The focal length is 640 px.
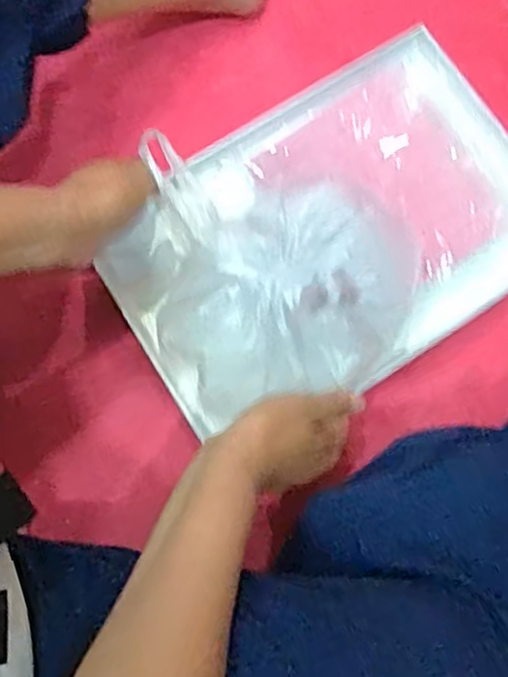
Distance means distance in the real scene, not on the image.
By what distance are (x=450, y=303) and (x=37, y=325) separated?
367 millimetres

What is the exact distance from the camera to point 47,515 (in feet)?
1.830

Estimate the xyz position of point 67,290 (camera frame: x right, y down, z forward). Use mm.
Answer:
(-168, -48, 579)

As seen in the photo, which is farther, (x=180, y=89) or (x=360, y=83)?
(x=180, y=89)

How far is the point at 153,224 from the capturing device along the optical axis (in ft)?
1.869

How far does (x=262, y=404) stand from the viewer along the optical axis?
440 millimetres

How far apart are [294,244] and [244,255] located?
42 millimetres

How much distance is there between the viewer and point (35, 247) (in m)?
0.403

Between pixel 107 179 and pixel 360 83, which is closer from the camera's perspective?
pixel 107 179

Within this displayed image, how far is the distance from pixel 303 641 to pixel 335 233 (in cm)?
26.9

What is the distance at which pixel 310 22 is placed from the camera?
63.2cm

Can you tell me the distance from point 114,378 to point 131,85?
11.77 inches

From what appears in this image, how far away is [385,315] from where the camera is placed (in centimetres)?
52.0

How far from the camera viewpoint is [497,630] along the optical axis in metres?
0.385

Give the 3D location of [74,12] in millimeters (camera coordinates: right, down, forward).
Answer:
(-134, -247, 457)

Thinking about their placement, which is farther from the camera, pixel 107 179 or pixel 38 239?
pixel 107 179

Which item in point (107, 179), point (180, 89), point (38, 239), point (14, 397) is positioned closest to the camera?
point (38, 239)

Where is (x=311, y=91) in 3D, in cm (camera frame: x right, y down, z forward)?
(5.4, -23.6, 58.0)

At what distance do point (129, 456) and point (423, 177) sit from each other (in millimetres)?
368

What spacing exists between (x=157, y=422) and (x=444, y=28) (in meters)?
0.484

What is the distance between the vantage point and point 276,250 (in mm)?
480

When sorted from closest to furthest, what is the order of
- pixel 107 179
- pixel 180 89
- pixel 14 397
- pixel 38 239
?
pixel 38 239, pixel 107 179, pixel 14 397, pixel 180 89

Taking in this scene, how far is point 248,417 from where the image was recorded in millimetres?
433
